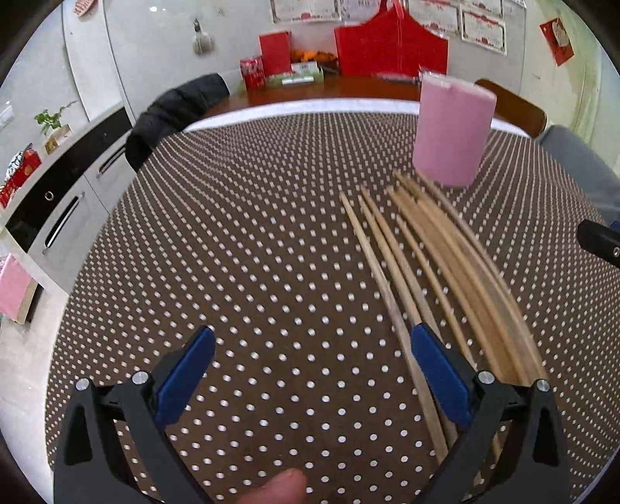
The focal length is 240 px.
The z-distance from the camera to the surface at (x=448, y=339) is thirteen centimetres.
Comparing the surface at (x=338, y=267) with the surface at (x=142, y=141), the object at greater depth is the surface at (x=142, y=141).
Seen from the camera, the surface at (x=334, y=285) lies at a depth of sixteen centimetres.
